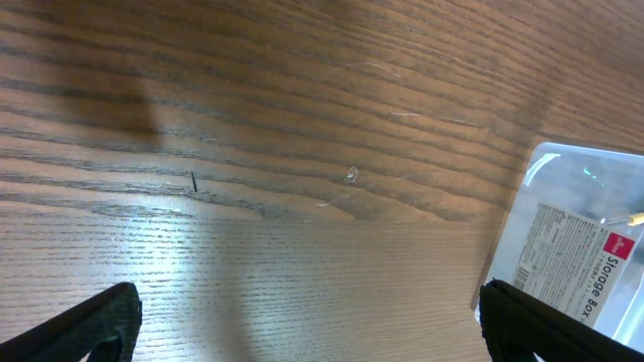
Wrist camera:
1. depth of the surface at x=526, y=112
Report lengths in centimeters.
I'd say 24.4 centimeters.
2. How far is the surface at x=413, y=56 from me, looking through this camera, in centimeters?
Somewhere near 19.1 centimeters.
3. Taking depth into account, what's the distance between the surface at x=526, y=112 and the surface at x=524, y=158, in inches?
Best guess: 1.5 inches.
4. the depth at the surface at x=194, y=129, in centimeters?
It's about 15.6 centimeters away.
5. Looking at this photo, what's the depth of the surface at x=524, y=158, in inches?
Looks like 10.2 inches.
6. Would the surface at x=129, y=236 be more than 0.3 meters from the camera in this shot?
no
